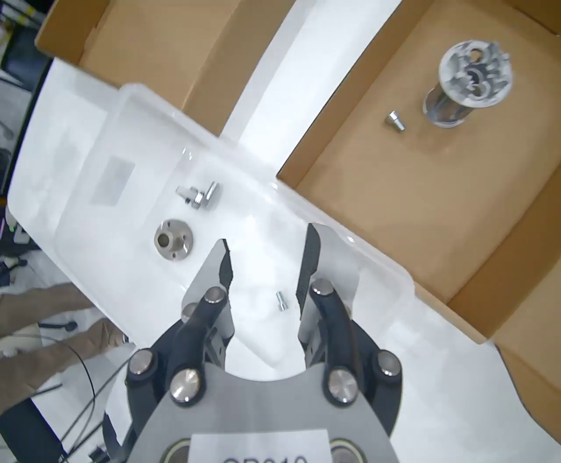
camera-to-surface at (x=164, y=240) distance: 27.6 centimeters.
the surface at (x=105, y=375) vs the surface at (x=278, y=328) nearer: The surface at (x=278, y=328).
depth to the surface at (x=271, y=85): 25.7 centimeters.
3D distance between the surface at (x=164, y=240) and the surface at (x=105, y=375): 147.9 centimeters.
